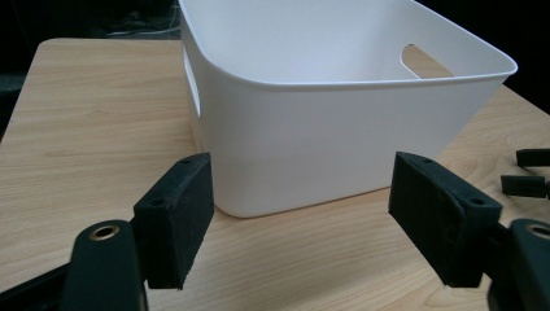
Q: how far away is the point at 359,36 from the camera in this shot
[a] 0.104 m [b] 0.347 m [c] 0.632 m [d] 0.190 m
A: b
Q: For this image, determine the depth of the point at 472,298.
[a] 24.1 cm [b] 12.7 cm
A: a
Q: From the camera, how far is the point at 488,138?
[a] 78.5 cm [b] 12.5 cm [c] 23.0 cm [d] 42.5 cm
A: d
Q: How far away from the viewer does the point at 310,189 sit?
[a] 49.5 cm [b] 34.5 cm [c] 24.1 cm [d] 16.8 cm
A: c
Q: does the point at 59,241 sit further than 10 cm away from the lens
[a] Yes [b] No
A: a
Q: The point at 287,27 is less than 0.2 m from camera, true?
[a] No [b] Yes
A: a
